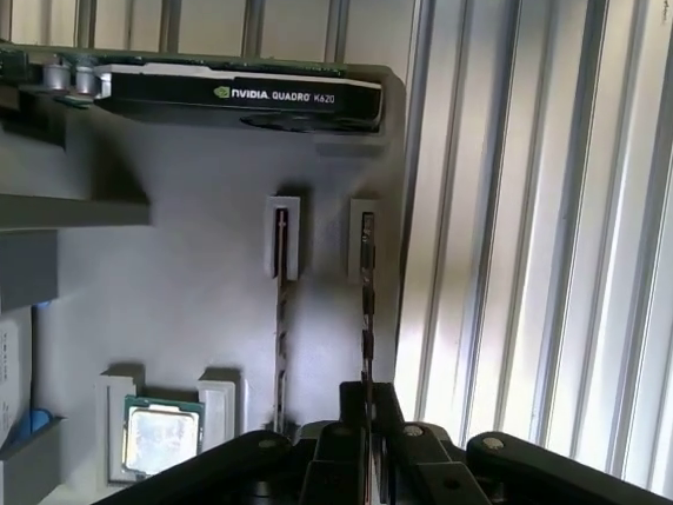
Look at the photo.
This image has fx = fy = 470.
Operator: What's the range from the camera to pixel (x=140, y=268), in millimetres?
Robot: 216 mm
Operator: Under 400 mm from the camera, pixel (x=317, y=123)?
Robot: yes
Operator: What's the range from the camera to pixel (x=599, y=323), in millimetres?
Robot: 223 mm
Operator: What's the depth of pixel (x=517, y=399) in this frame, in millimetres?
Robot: 227 mm
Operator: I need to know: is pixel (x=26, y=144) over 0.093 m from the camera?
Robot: yes
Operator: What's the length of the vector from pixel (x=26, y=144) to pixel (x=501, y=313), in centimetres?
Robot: 23.6 cm
